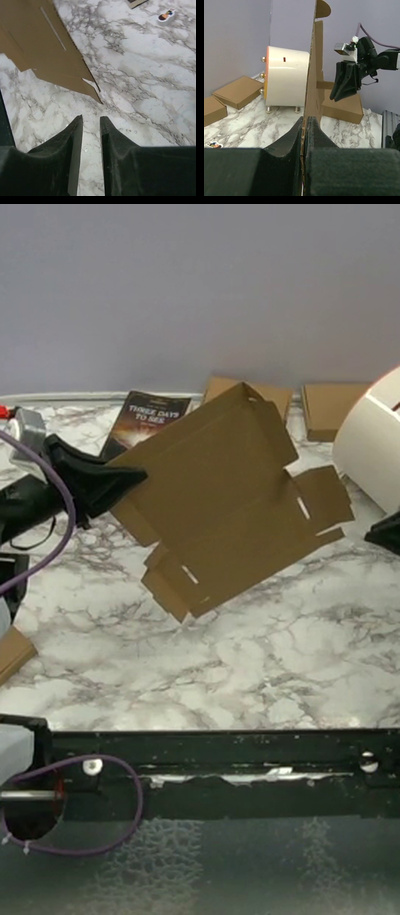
Please identify which of the point at (351, 151) and the point at (356, 43) is nearest the camera. The point at (351, 151).
How far away does the point at (281, 137) sit from the point where this was shot, in m? About 0.096 m.
How much is the distance from the point at (351, 151) to the point at (266, 116), in m? About 0.674 m.
distance camera the point at (225, 45)
Report lengths in m. About 0.690 m.
How much distance separates the camera from the point at (236, 107), in m? About 0.686 m.
For this image, determine the depth of the point at (266, 116). Report lengths in m. About 0.684 m.
